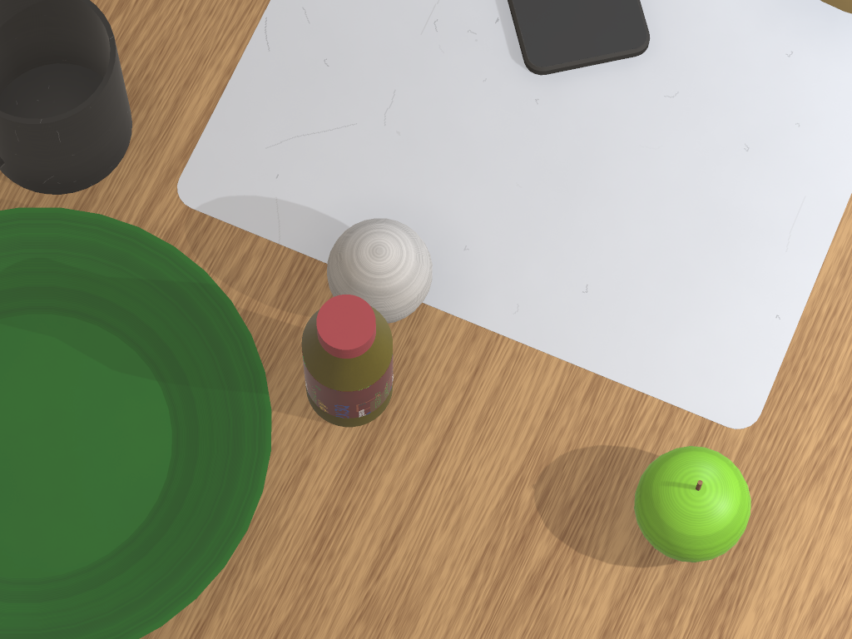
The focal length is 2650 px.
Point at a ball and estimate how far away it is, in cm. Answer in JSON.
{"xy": [381, 267], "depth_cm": 139.1}
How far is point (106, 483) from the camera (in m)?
1.402
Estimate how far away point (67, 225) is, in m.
1.435
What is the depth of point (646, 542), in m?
1.397
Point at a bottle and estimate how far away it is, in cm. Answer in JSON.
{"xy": [348, 361], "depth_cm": 134.5}
